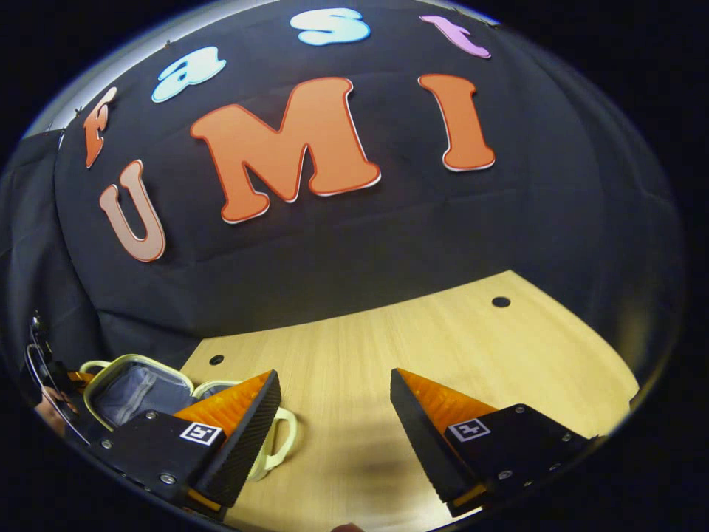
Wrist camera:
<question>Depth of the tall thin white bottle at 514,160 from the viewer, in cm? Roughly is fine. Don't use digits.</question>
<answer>No tall thin white bottle in this image.</answer>
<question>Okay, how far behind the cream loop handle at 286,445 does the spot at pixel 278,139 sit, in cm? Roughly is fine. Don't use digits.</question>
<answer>Thirteen centimetres.</answer>
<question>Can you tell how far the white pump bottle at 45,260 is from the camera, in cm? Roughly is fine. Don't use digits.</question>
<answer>No white pump bottle visible.</answer>
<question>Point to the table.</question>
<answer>371,355</answer>
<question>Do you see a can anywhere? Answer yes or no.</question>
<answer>No.</answer>
